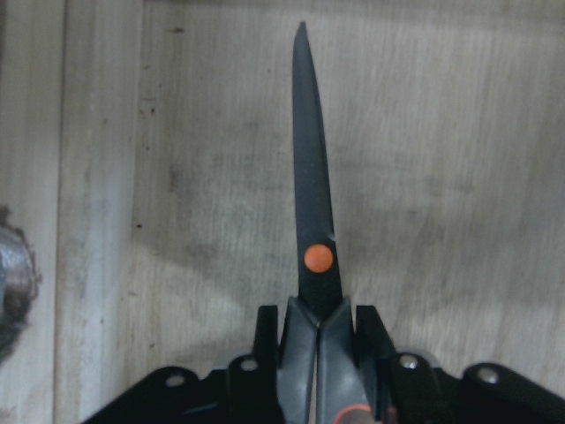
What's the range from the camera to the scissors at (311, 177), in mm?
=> 149 mm.
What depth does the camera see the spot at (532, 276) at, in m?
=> 0.167 m.
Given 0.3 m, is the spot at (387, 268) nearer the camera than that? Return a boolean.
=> True
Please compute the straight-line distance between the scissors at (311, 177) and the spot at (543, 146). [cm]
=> 9.4 cm.
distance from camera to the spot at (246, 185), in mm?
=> 165 mm.
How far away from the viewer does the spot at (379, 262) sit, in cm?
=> 16.7 cm.
